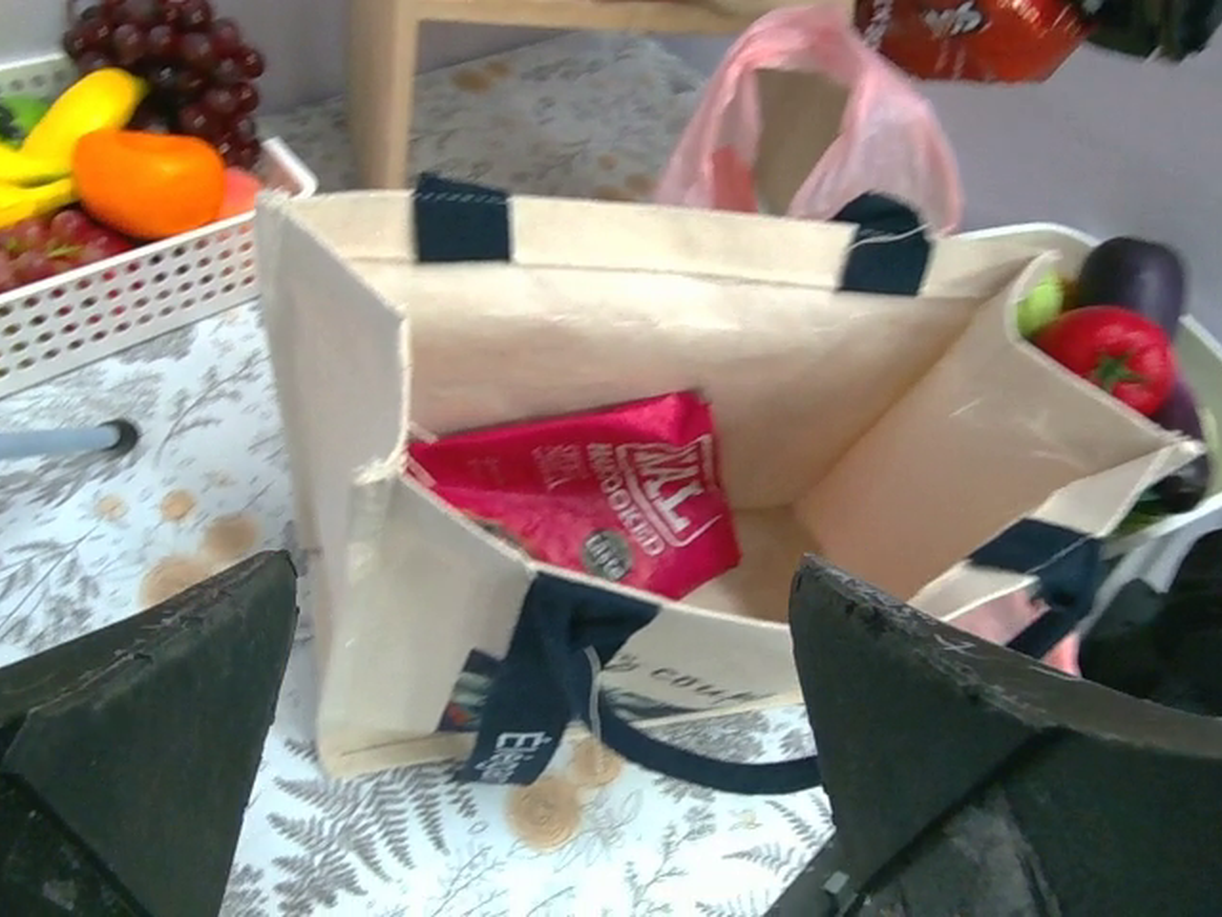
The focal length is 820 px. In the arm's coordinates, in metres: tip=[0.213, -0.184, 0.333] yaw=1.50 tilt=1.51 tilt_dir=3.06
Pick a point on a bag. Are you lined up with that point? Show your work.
Bag: pixel (474, 306)
Spot straight below the gripper: (411, 881)
Gap right in the image ≈ -0.007 m (as if seen from straight overhead; perspective puts the point's pixel right of the landing spot)
Gap up in the image ≈ 0.181 m
Image right, in the arm's axes = (cos(yaw), sin(yaw)) = (cos(1.50), sin(1.50)) = (0.071, 0.997)
Image up, in the arm's axes = (-sin(yaw), cos(yaw)) = (-0.997, 0.071)
Move = gap right × image right + gap up × image up = -0.007 × (0.071, 0.997) + 0.181 × (-0.997, 0.071) = (-0.181, 0.006) m
Target = tip + move = (0.213, -0.184) + (-0.181, 0.006) = (0.032, -0.178) m
Length of the move = √((-0.181)² + 0.006²) = 0.181 m
Lined up (within 0.02 m)? 0.181 ≥ 0.02, so no
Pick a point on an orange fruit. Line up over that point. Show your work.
Orange fruit: pixel (147, 176)
Spot straight below the gripper: (411, 881)
Gap right in the image ≈ -0.197 m
Gap up in the image ≈ 0.347 m
Image right, in the arm's axes = (cos(yaw), sin(yaw)) = (cos(1.50), sin(1.50)) = (0.071, 0.997)
Image up, in the arm's axes = (-sin(yaw), cos(yaw)) = (-0.997, 0.071)
Move = gap right × image right + gap up × image up = -0.197 × (0.071, 0.997) + 0.347 × (-0.997, 0.071) = (-0.360, -0.172) m
Target = tip + move = (0.213, -0.184) + (-0.360, -0.172) = (-0.147, -0.356) m
Length of the move = √((-0.360)² + (-0.172)²) = 0.399 m
Lined up before moving (within 0.02 m)? 0.399 ≥ 0.02, so no
